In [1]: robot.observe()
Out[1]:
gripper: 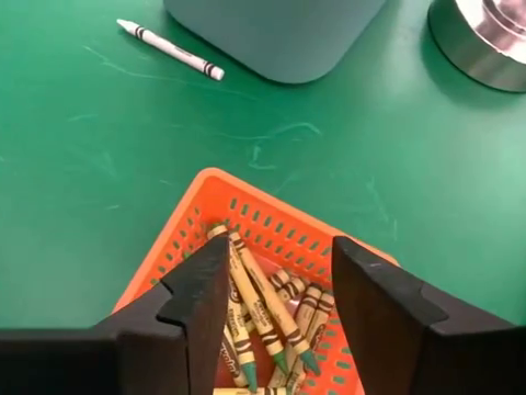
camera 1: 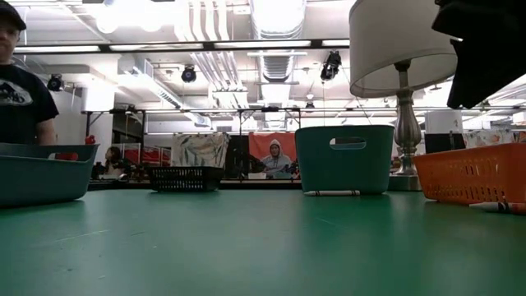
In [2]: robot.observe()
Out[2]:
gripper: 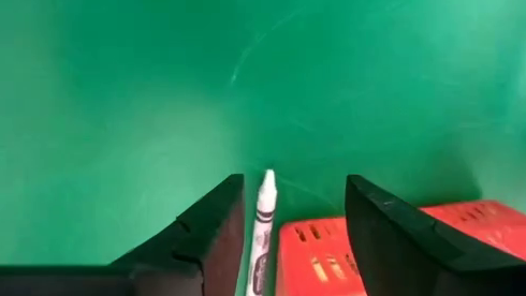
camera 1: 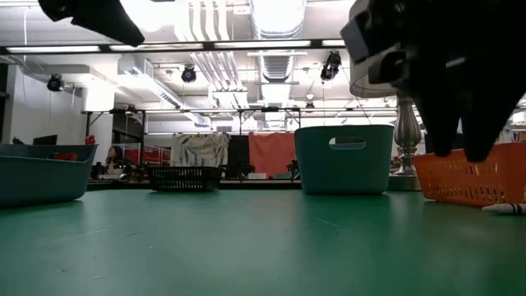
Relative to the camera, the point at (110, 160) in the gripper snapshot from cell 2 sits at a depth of 14.5 centimetres.
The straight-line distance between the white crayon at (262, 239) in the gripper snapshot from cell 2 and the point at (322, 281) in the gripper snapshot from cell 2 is 4.2 centimetres.
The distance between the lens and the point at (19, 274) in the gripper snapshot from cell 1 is 20.4 centimetres.
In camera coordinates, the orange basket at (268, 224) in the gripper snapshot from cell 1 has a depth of 19.4 centimetres.
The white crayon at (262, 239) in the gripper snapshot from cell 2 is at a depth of 17.2 centimetres.
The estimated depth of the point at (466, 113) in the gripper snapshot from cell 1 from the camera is 29.0 centimetres.
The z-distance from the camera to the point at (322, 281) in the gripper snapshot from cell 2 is 13.8 centimetres.
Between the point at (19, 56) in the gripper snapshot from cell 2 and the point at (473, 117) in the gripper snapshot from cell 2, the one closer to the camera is the point at (19, 56) in the gripper snapshot from cell 2.
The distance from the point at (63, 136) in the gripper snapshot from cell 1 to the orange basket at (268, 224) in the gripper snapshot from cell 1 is 15.4 centimetres.
